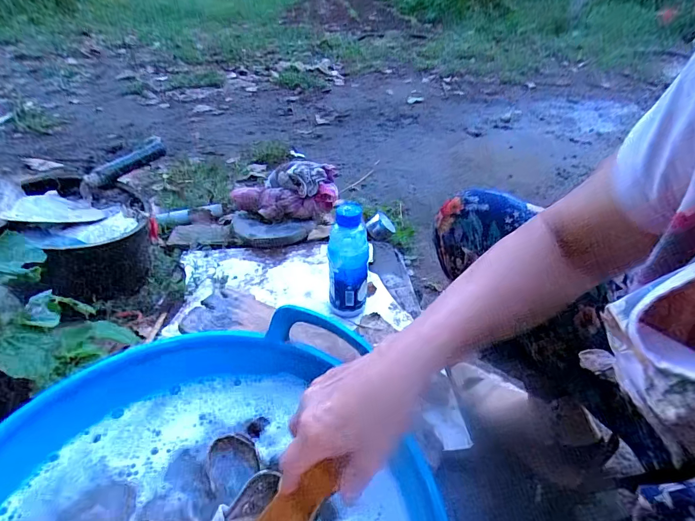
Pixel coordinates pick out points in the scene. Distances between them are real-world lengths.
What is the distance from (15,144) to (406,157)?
1.651 meters

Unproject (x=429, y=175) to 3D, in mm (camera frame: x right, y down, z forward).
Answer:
(298, -309, 1368)

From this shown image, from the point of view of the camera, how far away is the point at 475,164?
1.453 m

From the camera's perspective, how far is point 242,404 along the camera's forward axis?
41.2 cm

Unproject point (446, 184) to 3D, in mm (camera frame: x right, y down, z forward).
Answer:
(349, -267, 1315)

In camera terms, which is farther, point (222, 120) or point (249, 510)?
point (222, 120)

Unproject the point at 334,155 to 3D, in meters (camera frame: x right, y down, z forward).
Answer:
(-0.053, -0.433, 1.538)

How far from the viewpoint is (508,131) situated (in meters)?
1.768

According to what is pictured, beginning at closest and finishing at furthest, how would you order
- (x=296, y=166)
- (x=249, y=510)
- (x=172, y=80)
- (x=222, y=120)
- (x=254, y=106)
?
1. (x=249, y=510)
2. (x=296, y=166)
3. (x=222, y=120)
4. (x=254, y=106)
5. (x=172, y=80)

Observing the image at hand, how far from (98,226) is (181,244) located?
9.95 inches

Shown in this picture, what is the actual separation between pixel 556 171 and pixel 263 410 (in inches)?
55.94

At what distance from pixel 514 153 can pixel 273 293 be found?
127.7cm

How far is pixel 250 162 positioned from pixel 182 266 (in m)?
0.698

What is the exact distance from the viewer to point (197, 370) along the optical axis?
0.430 metres

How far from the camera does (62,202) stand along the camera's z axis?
70.3cm

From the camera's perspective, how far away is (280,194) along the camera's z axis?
90.1 centimetres

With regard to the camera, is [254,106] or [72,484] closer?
[72,484]

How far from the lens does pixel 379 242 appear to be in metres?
0.937

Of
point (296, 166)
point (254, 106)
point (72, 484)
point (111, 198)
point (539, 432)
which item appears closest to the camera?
point (72, 484)

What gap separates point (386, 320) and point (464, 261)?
297 mm

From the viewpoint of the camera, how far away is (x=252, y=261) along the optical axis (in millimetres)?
838

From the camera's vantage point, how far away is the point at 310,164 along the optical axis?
883mm

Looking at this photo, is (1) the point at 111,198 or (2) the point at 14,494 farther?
(1) the point at 111,198
